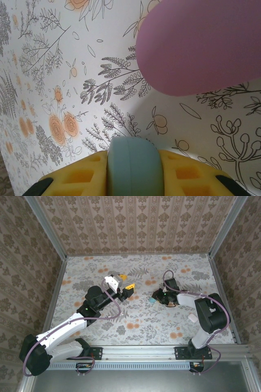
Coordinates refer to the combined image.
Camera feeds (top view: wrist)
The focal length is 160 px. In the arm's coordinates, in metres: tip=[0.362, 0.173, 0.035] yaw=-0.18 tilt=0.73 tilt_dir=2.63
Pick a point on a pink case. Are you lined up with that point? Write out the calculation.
Pink case: pixel (199, 45)
Going straight down, the gripper lands at: (155, 142)
Gap right in the image ≈ 0.035 m
Gap up in the image ≈ 0.061 m
Image right, in the arm's axes = (cos(yaw), sin(yaw)) = (cos(-0.18), sin(-0.18)) = (0.984, -0.179)
Image up, in the arm's axes = (-sin(yaw), cos(yaw)) = (0.179, 0.984)
Move = gap right * image right + gap up * image up = 0.035 * (0.984, -0.179) + 0.061 * (0.179, 0.984) = (0.045, 0.054) m
Goal = tip + move = (0.362, 0.173) + (0.045, 0.054) = (0.407, 0.227) m
Distance to move = sqrt(0.045^2 + 0.054^2) = 0.070 m
Lined up (within 0.02 m)? 0.070 >= 0.02, so no
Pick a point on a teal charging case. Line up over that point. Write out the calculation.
Teal charging case: pixel (132, 163)
Going straight down, the gripper lands at: (155, 142)
Gap right in the image ≈ 0.012 m (measured parallel to the ground, though from here the point appears left of the landing spot)
Gap up in the image ≈ 0.009 m (measured parallel to the ground, though from here the point appears below the landing spot)
Image right, in the arm's axes = (cos(yaw), sin(yaw)) = (cos(-0.18), sin(-0.18)) = (0.984, -0.179)
Image up, in the arm's axes = (-sin(yaw), cos(yaw)) = (0.179, 0.984)
Move = gap right * image right + gap up * image up = 0.012 * (0.984, -0.179) + 0.009 * (0.179, 0.984) = (0.013, 0.007) m
Goal = tip + move = (0.362, 0.173) + (0.013, 0.007) = (0.375, 0.180) m
Distance to move = sqrt(0.013^2 + 0.007^2) = 0.015 m
Lined up already (within 0.02 m)? 0.015 < 0.02, so yes
